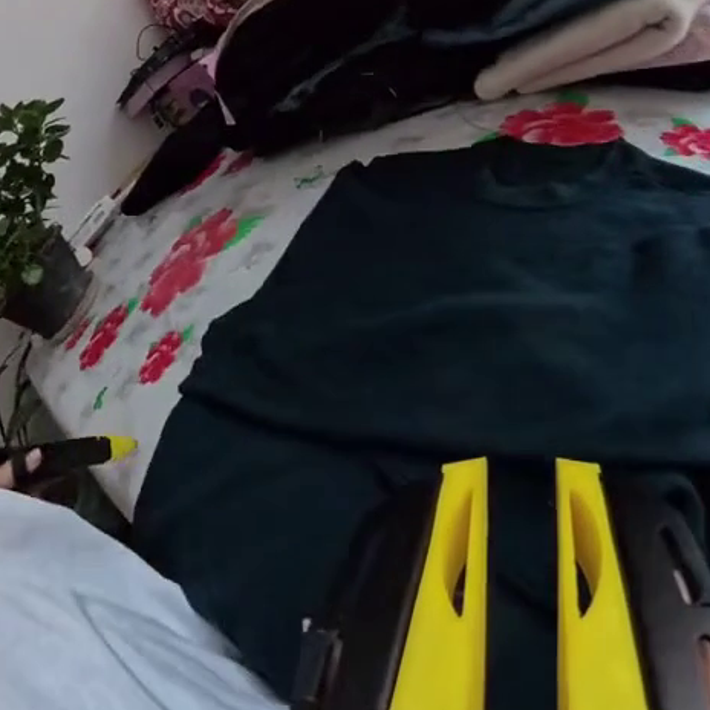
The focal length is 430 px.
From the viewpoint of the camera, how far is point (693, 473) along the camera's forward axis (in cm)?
19.9

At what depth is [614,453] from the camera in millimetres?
226

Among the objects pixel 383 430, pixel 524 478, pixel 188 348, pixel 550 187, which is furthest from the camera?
pixel 188 348

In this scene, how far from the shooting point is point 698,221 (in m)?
0.305

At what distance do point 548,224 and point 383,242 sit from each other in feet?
0.564

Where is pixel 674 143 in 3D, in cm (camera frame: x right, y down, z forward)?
(34.7, -28.6, 40.3)

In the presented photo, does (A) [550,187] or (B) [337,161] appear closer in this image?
(A) [550,187]

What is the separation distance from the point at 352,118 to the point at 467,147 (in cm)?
29.4

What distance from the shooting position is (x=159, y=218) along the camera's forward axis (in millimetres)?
952

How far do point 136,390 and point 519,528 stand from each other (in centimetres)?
53.3

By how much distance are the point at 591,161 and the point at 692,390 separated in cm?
31.3

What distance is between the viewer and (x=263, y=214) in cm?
67.6

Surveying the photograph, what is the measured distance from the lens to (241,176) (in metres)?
0.831

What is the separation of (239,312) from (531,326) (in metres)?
0.331

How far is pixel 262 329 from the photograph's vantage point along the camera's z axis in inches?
18.62

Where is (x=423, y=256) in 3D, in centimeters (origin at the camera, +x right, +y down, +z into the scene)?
(6.3, -9.9, 43.1)

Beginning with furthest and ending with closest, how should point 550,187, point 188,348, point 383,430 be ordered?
point 188,348, point 550,187, point 383,430

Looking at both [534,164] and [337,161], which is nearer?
[534,164]

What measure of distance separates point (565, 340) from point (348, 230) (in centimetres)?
29.5

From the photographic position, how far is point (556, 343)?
1.002 ft

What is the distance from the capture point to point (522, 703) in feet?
0.566

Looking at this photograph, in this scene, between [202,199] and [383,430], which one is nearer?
[383,430]

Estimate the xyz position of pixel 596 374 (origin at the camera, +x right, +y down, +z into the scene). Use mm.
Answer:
(168, 7, 273)
